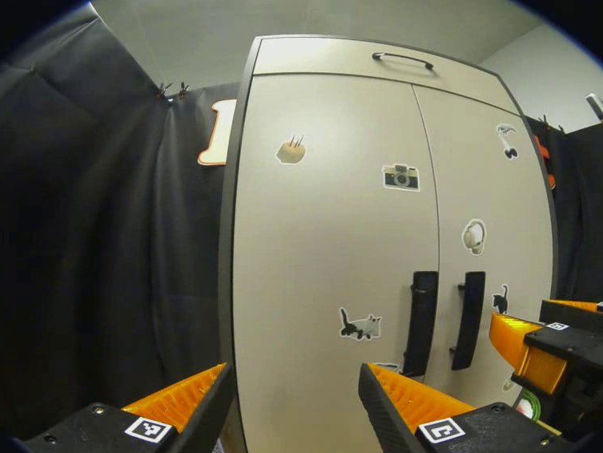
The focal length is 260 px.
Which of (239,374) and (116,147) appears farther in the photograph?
(116,147)

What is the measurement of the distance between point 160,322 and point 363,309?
27.38 inches

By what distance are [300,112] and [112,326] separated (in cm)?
68.7

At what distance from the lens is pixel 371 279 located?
0.28m

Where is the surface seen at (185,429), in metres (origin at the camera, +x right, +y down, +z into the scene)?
(-0.044, 0.084, 0.059)

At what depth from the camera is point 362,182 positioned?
0.30 metres

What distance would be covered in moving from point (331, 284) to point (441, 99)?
365 millimetres

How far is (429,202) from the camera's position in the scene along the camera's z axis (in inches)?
11.47

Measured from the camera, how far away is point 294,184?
30.0 centimetres

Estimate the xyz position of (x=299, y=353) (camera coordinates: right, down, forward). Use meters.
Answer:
(-0.002, 0.170, 0.268)

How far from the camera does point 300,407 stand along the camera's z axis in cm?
25.7

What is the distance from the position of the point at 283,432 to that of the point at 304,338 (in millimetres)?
184

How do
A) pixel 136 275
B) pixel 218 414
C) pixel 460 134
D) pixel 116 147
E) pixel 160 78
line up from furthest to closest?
pixel 160 78, pixel 136 275, pixel 116 147, pixel 460 134, pixel 218 414

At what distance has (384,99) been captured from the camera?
31.8 cm

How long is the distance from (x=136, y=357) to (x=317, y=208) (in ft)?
2.31

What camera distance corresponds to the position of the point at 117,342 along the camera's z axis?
478mm

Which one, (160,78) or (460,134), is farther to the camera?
(160,78)

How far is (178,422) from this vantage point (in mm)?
62

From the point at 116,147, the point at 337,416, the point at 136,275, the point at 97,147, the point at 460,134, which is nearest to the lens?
the point at 337,416

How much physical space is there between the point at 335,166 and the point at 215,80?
0.87 metres

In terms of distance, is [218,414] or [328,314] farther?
[328,314]

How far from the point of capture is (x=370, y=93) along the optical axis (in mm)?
321

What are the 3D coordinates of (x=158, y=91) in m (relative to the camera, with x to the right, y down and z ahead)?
(-0.510, -0.576, 0.704)
